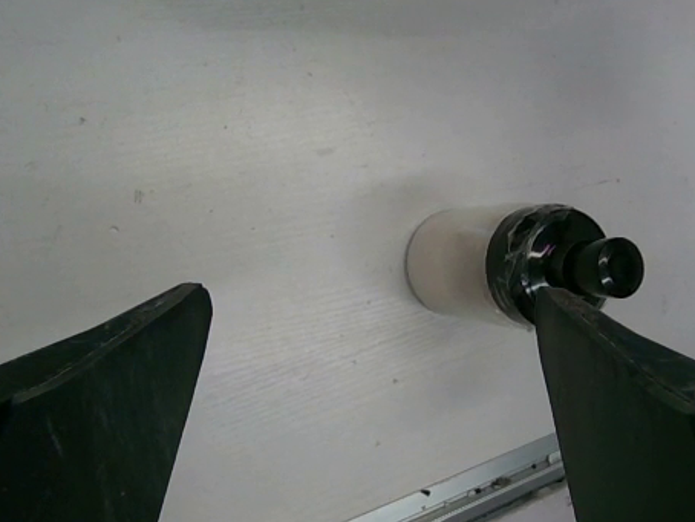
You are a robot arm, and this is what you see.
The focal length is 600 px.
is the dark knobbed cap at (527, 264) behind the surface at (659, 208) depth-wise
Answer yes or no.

no

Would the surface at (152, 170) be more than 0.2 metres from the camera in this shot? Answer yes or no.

yes

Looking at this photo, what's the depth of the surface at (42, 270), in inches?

about 11.8 inches

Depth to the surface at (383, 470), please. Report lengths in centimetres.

about 35.8 centimetres

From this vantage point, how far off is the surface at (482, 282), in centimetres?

about 27.9 centimetres

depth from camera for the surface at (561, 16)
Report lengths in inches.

about 15.5 inches

